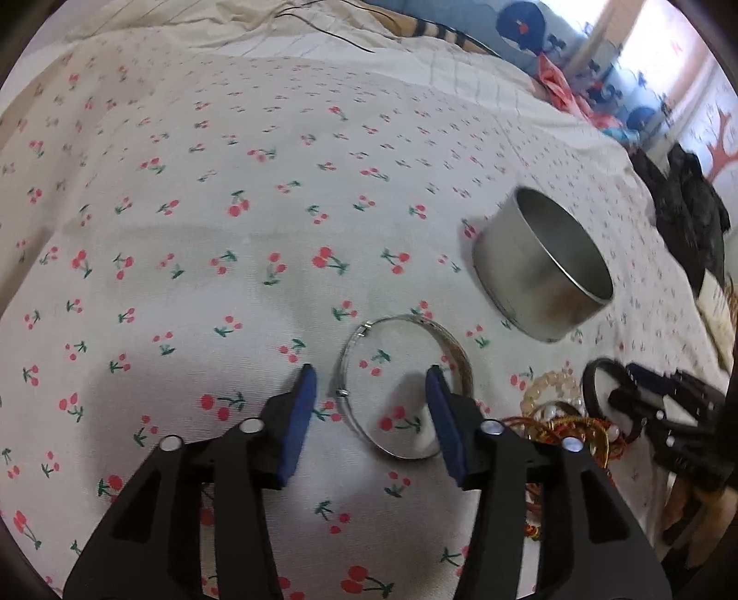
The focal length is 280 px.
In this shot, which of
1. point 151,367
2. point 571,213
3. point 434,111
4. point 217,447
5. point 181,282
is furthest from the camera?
point 434,111

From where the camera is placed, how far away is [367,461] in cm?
9.9

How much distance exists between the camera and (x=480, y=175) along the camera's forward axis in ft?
0.812

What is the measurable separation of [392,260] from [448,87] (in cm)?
51.3

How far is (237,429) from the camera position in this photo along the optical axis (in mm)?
76

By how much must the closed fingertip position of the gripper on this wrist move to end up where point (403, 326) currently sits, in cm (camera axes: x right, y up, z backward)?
(1.8, 2.2, -0.6)

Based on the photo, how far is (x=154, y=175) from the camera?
13.0cm

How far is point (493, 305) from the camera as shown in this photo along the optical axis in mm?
157

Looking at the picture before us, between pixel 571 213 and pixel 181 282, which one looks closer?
pixel 181 282

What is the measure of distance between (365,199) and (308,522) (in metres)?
0.168

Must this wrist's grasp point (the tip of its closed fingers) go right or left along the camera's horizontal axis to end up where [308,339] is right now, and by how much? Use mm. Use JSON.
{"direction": "left", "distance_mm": 25}

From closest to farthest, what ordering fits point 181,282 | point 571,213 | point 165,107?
1. point 181,282
2. point 165,107
3. point 571,213

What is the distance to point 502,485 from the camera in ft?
0.164

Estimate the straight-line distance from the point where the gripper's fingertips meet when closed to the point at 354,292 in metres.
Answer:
0.039

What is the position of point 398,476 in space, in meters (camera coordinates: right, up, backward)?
(0.013, -0.070, -0.097)

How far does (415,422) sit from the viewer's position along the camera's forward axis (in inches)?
4.50

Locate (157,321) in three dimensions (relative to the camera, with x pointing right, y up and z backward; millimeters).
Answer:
(-99, -10, -109)

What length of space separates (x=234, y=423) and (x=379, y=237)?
118mm

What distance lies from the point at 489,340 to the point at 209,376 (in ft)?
0.457

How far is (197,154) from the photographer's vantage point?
148 mm

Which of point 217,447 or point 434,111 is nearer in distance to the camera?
point 217,447

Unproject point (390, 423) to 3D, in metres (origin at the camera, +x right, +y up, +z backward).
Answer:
(0.010, -0.052, -0.111)

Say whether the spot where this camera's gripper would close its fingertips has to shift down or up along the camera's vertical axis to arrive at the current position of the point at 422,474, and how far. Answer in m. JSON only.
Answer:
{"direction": "down", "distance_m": 0.036}

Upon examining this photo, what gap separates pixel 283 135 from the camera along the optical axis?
177mm

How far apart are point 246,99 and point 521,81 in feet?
3.067

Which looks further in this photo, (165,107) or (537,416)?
(165,107)

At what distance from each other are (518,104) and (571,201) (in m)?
0.380
